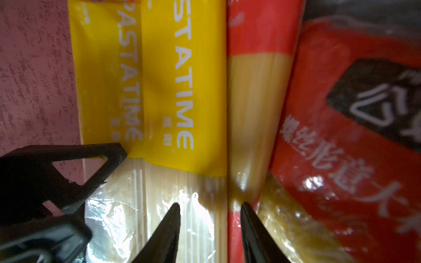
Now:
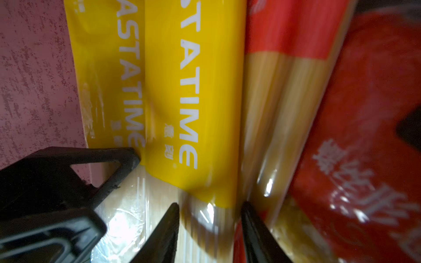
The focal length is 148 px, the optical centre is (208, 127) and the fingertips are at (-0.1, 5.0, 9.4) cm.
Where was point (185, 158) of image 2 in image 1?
[182, 142]
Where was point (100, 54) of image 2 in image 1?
[104, 59]
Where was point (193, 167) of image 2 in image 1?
[190, 149]
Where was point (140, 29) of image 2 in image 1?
[138, 38]
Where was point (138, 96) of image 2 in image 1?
[136, 95]
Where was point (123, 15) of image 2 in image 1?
[124, 26]
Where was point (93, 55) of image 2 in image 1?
[95, 61]
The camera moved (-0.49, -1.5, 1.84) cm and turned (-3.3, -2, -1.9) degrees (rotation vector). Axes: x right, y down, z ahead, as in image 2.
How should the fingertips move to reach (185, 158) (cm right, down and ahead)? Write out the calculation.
In image 1: (182, 142)
Lens distortion: small
Corrected for the turn = (182, 142) rotated by (3.3, 2, 1.9) degrees = (187, 133)
Disparity in y = 133 − 158 = -25 px
Pixels from centre = 133 − 127 = 6 px
Depth = (focal length × move down − pixels from centre × move ahead) ÷ disparity = (148 × (-1.5) − 6 × 1.84) ÷ (-25) = (-222 − 11.04) ÷ (-25) = -233.04 ÷ (-25) = 9.3 cm
Right of the camera ≈ -1.4 cm
Down from the camera ≈ 1.8 cm
Offset = (right, down, depth) − fingertips = (-1.4, 1.8, 9.3) − (-0.1, 5.0, 9.4) = (-1.3, -3.2, -0.1) cm
If I closed now, would that point be between the fingertips? no
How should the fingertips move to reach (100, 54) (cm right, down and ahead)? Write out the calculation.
In image 1: (104, 59)
Lens distortion: small, but non-square pixels can throw off triangulation
Estimated depth ≈ 11.8 cm
Right of the camera ≈ -8.5 cm
Down from the camera ≈ -5.5 cm
Offset = (right, down, depth) − fingertips = (-8.5, -5.5, 11.8) − (-0.1, 5.0, 9.4) = (-8.4, -10.5, 2.4) cm
If I closed now, would that point be between the fingertips? no
